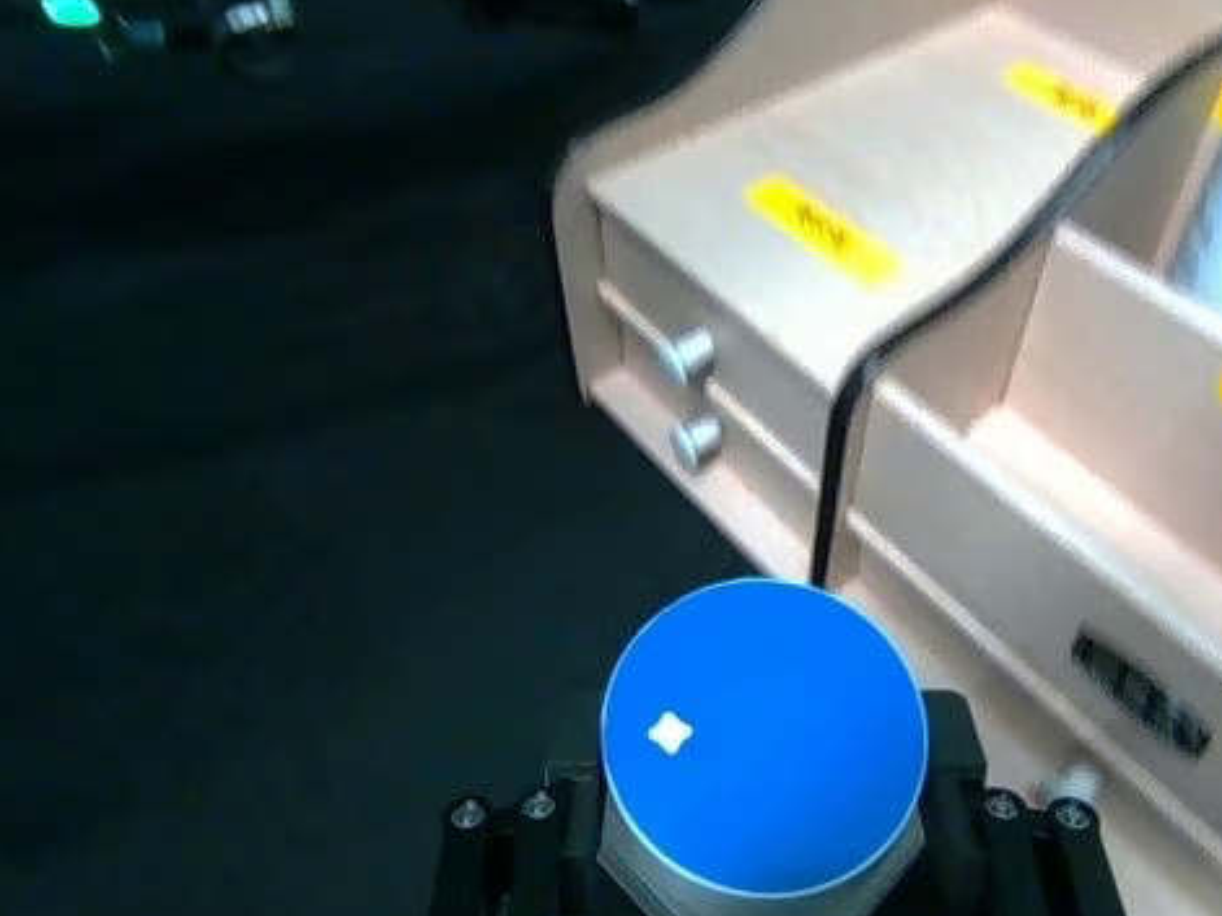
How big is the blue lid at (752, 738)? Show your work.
True size ≈ 4.5 cm
Edge pixels: (603, 738), (924, 738)
Size in pixels = 924 - 603 = 321 px
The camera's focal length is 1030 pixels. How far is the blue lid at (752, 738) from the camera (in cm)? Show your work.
Distance = focal length × true size / size in pixels = 1030 × 4.5 / 321 = 14.4 cm
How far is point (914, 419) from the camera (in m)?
0.216
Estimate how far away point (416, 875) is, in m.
0.240
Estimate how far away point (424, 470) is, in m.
0.322
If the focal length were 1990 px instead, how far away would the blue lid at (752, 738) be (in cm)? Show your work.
Distance = focal length × true size / size in pixels = 1990 × 4.5 / 321 = 27.9 cm
